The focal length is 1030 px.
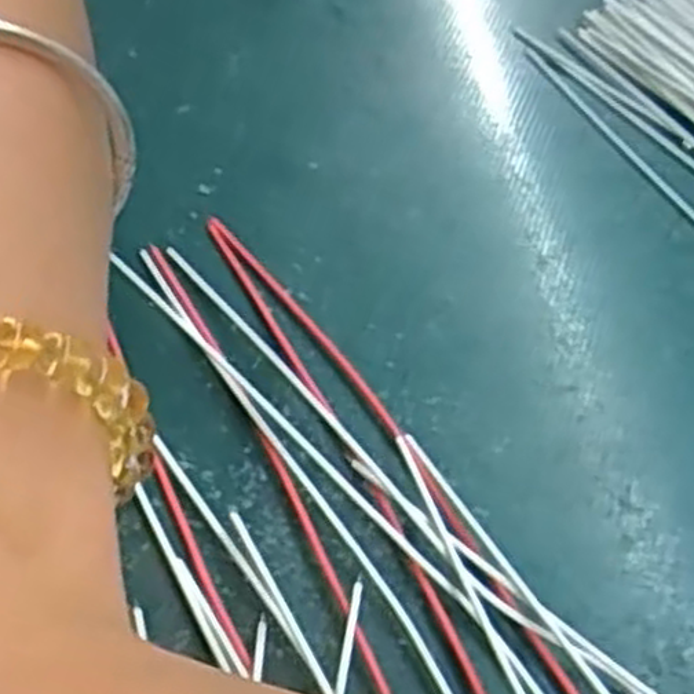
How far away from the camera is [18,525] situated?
0.143 meters

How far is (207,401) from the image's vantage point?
0.213m

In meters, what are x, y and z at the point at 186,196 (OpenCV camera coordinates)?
(-0.039, -0.037, 0.255)

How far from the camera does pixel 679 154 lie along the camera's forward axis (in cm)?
25.7

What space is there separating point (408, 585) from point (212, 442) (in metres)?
0.050

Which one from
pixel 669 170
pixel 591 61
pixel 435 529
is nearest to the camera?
pixel 435 529

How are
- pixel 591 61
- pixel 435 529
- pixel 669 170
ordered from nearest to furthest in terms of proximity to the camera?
pixel 435 529 → pixel 669 170 → pixel 591 61

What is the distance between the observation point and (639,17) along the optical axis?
288 mm

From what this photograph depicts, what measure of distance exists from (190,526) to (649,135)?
0.507 feet

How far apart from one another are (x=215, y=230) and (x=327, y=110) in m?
0.052

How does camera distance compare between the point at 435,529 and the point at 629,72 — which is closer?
the point at 435,529

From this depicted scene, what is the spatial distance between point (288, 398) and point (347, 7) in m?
0.149

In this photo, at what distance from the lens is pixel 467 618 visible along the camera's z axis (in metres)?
0.178

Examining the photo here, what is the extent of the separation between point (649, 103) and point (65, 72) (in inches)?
5.91

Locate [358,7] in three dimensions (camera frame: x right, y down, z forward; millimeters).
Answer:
(4, -100, 306)

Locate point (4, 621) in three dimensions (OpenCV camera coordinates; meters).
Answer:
(-0.043, 0.035, 0.133)

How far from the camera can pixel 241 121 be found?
275 millimetres

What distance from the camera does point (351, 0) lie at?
308 millimetres

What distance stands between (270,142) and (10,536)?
0.496ft

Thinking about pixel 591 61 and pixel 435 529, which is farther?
pixel 591 61

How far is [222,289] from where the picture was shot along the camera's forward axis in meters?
0.233

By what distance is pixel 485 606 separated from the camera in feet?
0.583
